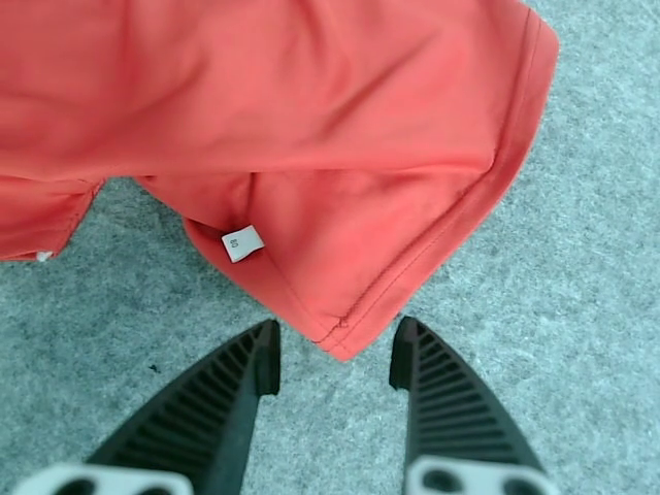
From the camera, how far is point (x=500, y=372) in millimeters? Digits only.
218
Okay, point (x=267, y=479) versus point (x=479, y=470): which one's closer to the camera?
point (x=479, y=470)
Please identify which of the small white tag at (x=242, y=242) and point (x=542, y=285) is nearest the camera.
small white tag at (x=242, y=242)
For this image, determine the depth of point (x=421, y=182). I need it in millimeters. Digits only.
205
Let me know the depth of point (x=199, y=307). I need it in millimeters. Digits only.
213
How far does point (x=551, y=403) lie from the point of view of this shot in millimeters? Digits only.
216
Measure the small white tag at (x=242, y=242) to point (x=267, y=479), straight line. I need it in millimeters. Digits only.
98
